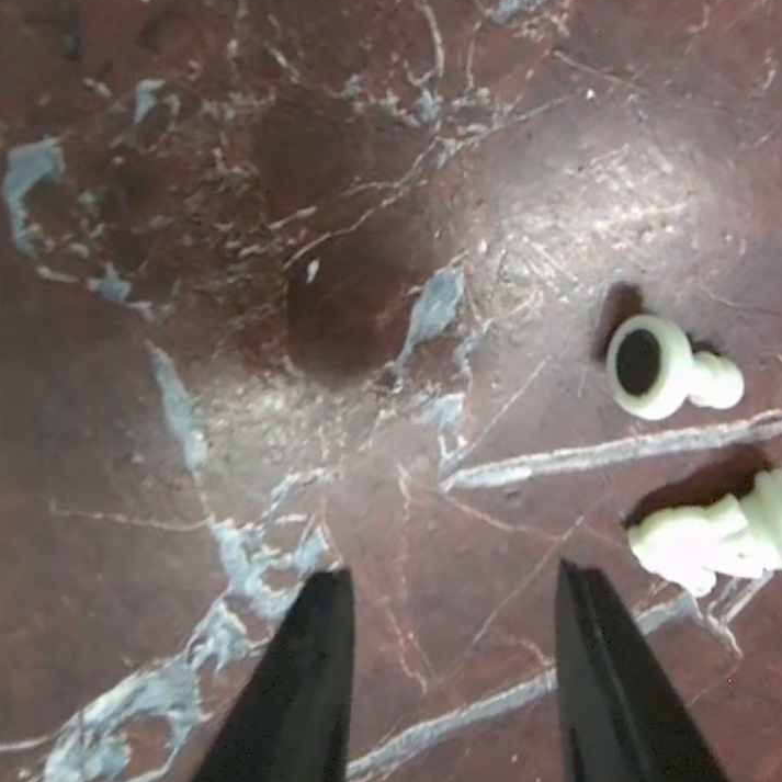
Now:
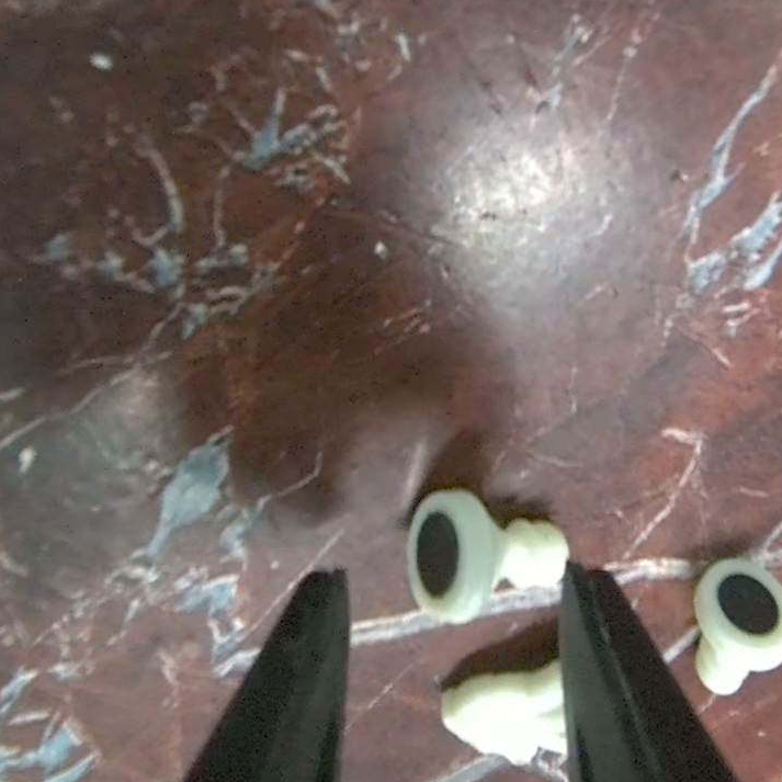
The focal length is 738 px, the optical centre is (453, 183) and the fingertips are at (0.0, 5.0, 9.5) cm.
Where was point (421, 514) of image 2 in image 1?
[618, 340]
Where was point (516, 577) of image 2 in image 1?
[701, 396]
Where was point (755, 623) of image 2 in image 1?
out of view
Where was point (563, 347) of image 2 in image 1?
[734, 191]
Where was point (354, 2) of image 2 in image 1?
out of view
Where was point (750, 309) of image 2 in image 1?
out of view
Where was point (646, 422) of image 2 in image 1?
out of view
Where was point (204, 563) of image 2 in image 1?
[439, 378]
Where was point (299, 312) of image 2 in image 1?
[526, 148]
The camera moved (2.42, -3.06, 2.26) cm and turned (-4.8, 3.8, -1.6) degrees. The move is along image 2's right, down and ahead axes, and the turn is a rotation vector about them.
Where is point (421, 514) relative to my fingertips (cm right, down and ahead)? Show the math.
In image 1: (618, 340)
Lens distortion: small
Corrected for the turn = (618, 340) rotated by (4.8, -3.8, 1.6) degrees = (562, 279)
Shift in y = 279 − 514 = -235 px
Pixels from centre = 279 − 183 = 96 px
Depth = (focal length × move down − pixels from centre × move ahead) / shift = (738 × (-3.06) − 96 × 2.26) / (-235) = (-2258.28 − 216.96) / (-235) = -2475.24 / (-235) = 10.5 cm
Right of the camera ≈ -0.5 cm
Down from the camera ≈ 4.5 cm
Offset = (right, down, depth) − fingertips = (-0.5, 4.5, 10.5) − (0.0, 5.0, 9.5) = (-0.5, -0.5, 1.0) cm
Between the fingers? maybe
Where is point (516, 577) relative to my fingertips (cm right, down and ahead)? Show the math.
In image 1: (701, 396)
Lens distortion: small
Corrected for the turn = (701, 396) rotated by (4.8, -3.8, 1.6) degrees = (638, 333)
Shift in y = 333 − 577 = -244 px
Pixels from centre = 333 − 183 = 150 px
Depth = (focal length × move down − pixels from centre × move ahead) / shift = (738 × (-3.06) − 150 × 2.26) / (-244) = (-2258.28 − 339) / (-244) = -2597.28 / (-244) = 10.6 cm
Right of the camera ≈ 0.9 cm
Down from the camera ≈ 5.3 cm
Offset = (right, down, depth) − fingertips = (0.9, 5.3, 10.6) − (0.0, 5.0, 9.5) = (0.9, 0.3, 1.1) cm
Between the fingers? maybe
